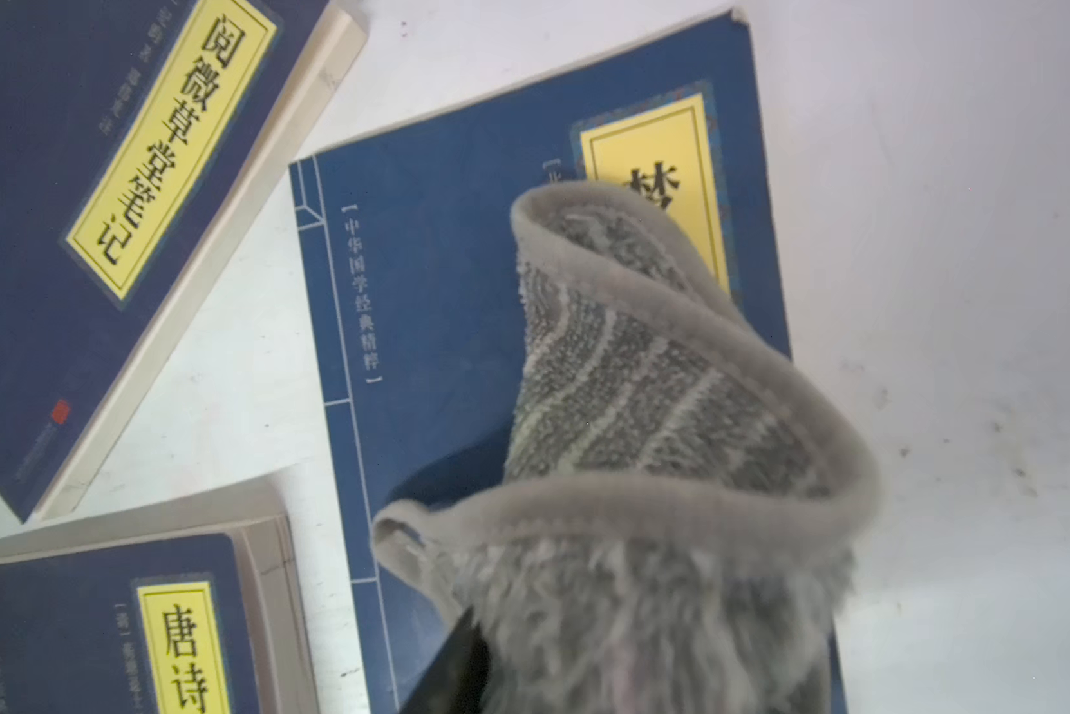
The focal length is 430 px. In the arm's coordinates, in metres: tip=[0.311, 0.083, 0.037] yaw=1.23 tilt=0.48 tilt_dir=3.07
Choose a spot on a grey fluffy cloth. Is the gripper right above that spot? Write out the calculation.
Grey fluffy cloth: pixel (667, 656)
Where the gripper would land: (579, 574)
Gap right in the picture ≈ 0.019 m
Gap up in the picture ≈ 0.015 m, ignoring height (the point only appears below the landing spot because of the viewpoint)
Picture right, in the arm's axes = (cos(yaw), sin(yaw)) = (cos(1.23), sin(1.23)) = (0.334, 0.942)
Picture up, in the arm's axes = (-sin(yaw), cos(yaw)) = (-0.942, 0.334)
Move = gap right · picture right + gap up · picture up = 0.019 · (0.334, 0.942) + 0.015 · (-0.942, 0.334) = (-0.008, 0.023) m
Goal = tip + move = (0.311, 0.083) + (-0.008, 0.023) = (0.303, 0.106) m
Length of the move = √((-0.008)² + 0.023²) = 0.024 m
Lined up (within 0.02 m)? 0.024 ≥ 0.02, so no
